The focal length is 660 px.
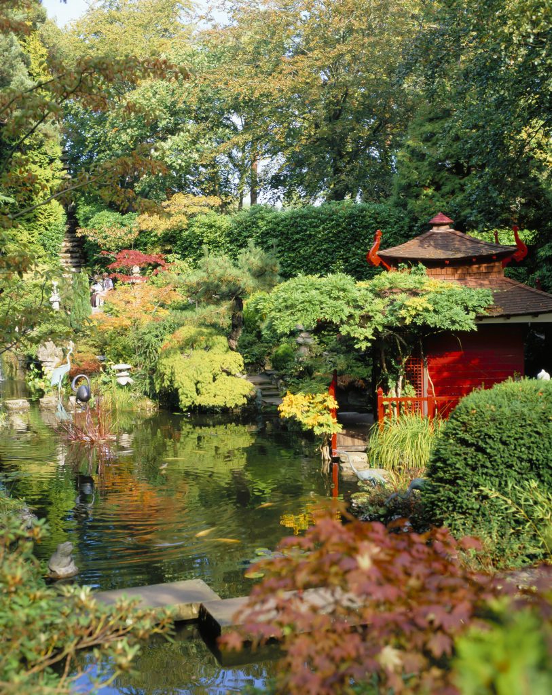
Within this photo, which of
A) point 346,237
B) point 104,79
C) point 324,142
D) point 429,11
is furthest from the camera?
point 324,142

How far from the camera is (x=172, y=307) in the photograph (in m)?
17.5

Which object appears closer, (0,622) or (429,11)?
(0,622)

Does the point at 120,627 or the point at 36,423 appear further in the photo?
the point at 36,423

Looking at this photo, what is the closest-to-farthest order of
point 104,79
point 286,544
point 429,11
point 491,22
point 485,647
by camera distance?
point 485,647 → point 286,544 → point 104,79 → point 491,22 → point 429,11

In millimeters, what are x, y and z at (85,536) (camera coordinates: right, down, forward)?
(-2110, 2098, 7316)

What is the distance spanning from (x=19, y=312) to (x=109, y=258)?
19495 mm

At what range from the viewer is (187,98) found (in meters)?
24.0

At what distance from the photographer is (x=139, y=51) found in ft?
87.7

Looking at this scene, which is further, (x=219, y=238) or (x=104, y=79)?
(x=219, y=238)

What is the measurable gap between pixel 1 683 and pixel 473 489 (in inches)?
169

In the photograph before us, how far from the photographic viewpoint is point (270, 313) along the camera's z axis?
9.95 meters

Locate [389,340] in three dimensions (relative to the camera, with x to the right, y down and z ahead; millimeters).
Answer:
(1849, -116, 10750)

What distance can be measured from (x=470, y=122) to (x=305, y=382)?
6.67 meters

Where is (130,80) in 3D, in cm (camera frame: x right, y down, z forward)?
(-127, -234, 578)

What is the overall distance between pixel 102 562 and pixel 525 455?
4.11 m

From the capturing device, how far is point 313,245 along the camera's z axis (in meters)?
20.6

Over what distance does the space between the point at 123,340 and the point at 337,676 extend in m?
16.1

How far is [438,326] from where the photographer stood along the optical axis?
10.4m

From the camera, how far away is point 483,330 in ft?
37.0

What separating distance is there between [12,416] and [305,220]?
1041 centimetres

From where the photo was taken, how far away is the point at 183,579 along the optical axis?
19.8 ft

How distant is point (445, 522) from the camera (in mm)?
5805
